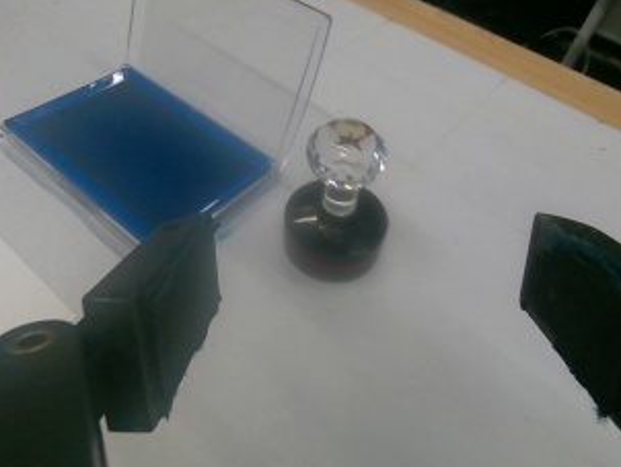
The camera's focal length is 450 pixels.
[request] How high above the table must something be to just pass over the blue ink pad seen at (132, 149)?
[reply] Its top is 0.6 inches up.
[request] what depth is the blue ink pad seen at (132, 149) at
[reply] About 9.9 inches.
